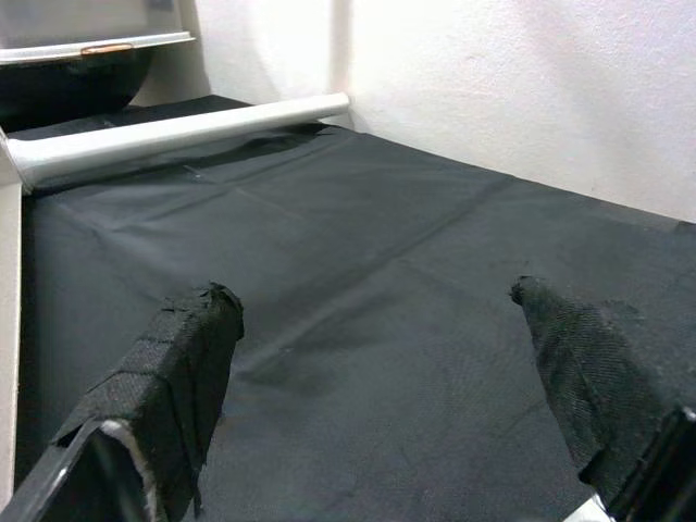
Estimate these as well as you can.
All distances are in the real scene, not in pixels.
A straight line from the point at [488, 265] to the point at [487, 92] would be 302 mm long.
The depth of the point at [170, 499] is 69 mm.
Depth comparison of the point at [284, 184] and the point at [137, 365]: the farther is the point at [284, 184].
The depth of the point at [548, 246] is 365 mm.
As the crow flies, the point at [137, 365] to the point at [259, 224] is 369 mm.
